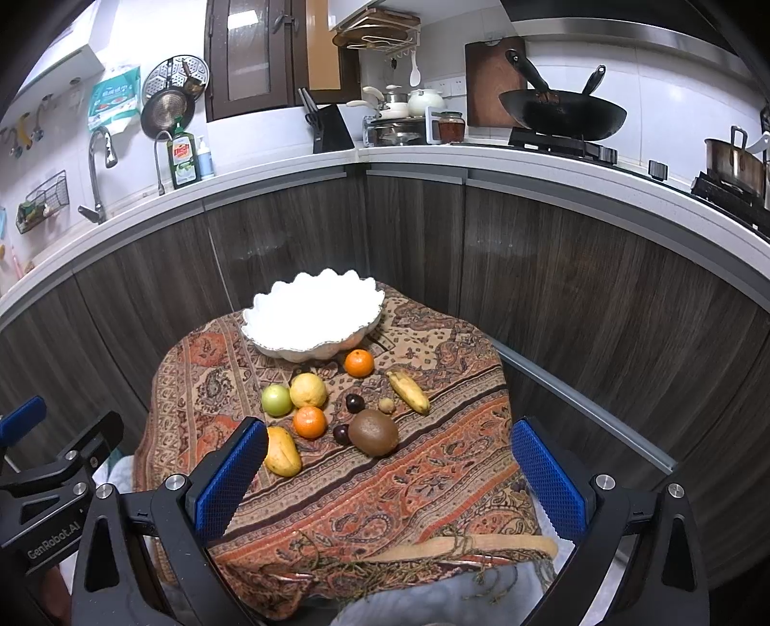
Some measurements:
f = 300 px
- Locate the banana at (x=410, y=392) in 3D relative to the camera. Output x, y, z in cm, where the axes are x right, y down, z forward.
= [3.0, 8.8, 42.2]
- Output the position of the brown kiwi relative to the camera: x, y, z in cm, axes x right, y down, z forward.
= [-2.0, 12.1, 34.5]
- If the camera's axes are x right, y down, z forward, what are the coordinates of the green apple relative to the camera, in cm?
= [-16.5, 10.2, 40.6]
